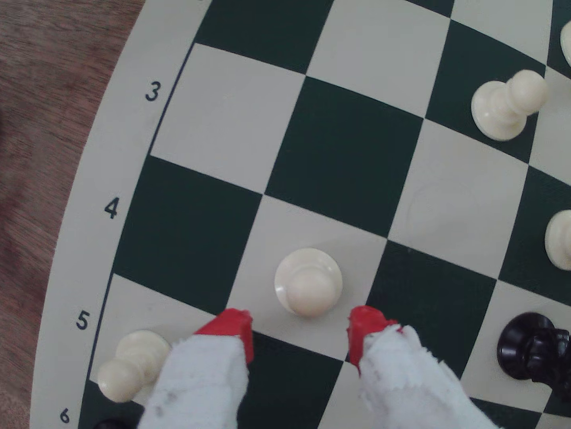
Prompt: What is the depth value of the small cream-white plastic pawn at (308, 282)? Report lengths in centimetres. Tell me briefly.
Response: Looking through the camera, the small cream-white plastic pawn at (308, 282) is about 13.2 centimetres away.

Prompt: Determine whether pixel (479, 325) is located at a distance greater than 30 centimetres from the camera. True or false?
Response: False.

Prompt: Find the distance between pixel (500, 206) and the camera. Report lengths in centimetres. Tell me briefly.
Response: The estimated depth of pixel (500, 206) from the camera is 13.5 centimetres.

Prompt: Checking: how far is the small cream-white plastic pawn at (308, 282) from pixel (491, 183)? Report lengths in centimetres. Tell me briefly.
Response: The straight-line distance between the small cream-white plastic pawn at (308, 282) and pixel (491, 183) is 6.2 centimetres.

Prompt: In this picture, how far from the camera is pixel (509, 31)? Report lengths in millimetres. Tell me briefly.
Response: The range from the camera to pixel (509, 31) is 137 millimetres.

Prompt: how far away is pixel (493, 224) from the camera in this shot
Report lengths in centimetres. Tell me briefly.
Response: The camera sees pixel (493, 224) at a depth of 13.5 centimetres.

